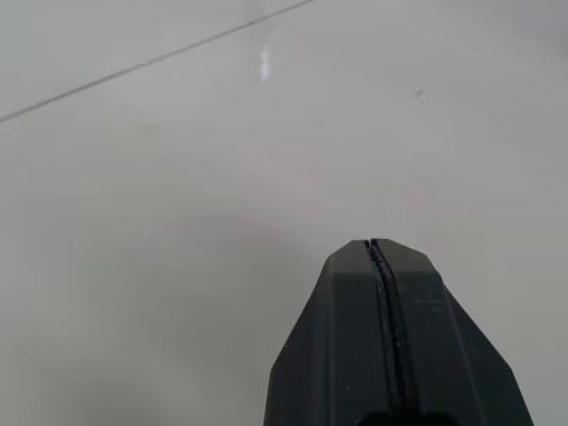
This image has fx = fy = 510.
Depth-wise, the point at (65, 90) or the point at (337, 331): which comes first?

point at (337, 331)

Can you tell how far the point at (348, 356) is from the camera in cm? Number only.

6.3

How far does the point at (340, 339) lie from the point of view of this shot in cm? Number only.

6.5

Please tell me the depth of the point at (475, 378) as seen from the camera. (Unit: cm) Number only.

6.0

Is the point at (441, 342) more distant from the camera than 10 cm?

No

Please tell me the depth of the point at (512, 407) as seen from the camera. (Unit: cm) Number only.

5.9

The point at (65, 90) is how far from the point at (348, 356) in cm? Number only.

21.3

